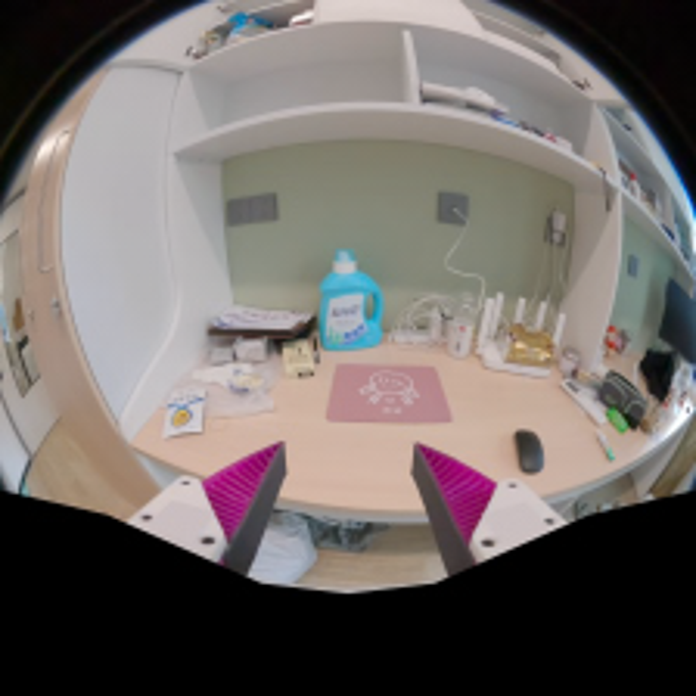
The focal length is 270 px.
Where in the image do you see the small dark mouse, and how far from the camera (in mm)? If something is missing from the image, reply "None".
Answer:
(529,452), 396 millimetres
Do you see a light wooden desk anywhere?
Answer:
Yes.
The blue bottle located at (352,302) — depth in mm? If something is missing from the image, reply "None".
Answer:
Approx. 711 millimetres.
